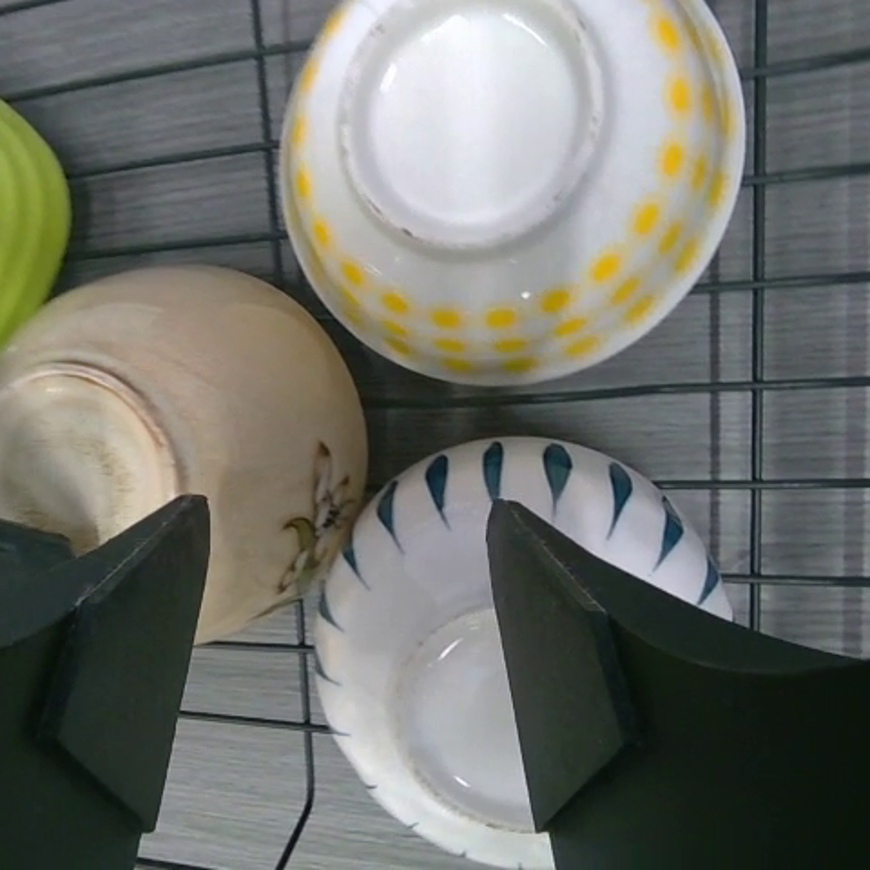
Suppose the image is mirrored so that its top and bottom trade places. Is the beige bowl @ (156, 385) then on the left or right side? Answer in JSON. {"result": "left"}
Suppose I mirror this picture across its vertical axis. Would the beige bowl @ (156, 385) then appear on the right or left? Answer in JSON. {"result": "right"}
